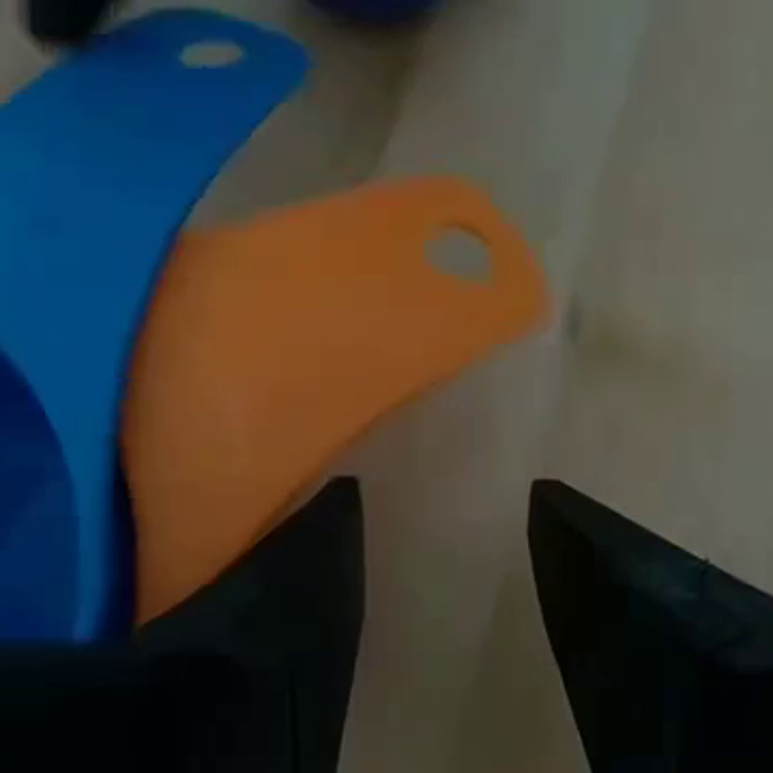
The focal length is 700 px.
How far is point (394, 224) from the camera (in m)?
0.104
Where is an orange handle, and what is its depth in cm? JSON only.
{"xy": [344, 323], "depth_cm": 9.7}
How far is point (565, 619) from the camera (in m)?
0.089
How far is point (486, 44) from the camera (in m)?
0.157
